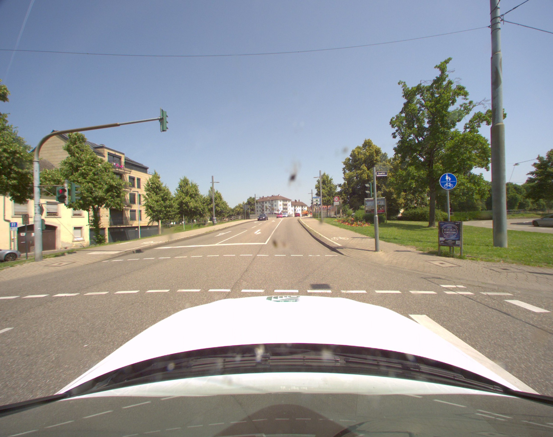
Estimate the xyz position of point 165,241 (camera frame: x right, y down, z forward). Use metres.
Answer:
(-8.10, 1.72, 14.61)

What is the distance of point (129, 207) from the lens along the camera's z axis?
31.0 metres

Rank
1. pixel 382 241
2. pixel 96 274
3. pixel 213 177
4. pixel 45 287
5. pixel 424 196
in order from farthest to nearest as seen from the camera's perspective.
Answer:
pixel 424 196, pixel 213 177, pixel 382 241, pixel 96 274, pixel 45 287

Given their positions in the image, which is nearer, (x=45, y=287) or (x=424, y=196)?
(x=45, y=287)

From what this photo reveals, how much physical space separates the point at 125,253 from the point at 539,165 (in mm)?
72191

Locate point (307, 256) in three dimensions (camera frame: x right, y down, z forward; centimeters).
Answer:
(111, 155, 830)

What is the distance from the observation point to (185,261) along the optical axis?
796 centimetres

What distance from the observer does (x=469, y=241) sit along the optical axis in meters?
10.6

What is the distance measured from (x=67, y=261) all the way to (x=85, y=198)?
932 centimetres

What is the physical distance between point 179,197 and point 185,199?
87 centimetres

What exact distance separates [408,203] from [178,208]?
4145 cm

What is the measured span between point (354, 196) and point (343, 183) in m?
3.36

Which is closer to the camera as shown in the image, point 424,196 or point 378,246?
point 378,246

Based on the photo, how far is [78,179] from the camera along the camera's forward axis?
16.2 meters

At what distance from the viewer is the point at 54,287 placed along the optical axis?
5.58 meters

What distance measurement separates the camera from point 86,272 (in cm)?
716

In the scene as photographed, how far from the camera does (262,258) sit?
8049 mm

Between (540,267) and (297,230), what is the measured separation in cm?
1573

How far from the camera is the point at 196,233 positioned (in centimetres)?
2046

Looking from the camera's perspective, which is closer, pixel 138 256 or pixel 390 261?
pixel 390 261

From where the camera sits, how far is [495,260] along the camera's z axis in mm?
6595

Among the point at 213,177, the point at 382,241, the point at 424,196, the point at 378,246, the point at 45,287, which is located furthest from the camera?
the point at 424,196

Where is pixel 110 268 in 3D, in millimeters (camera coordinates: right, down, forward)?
(-6299, 1857, 7656)
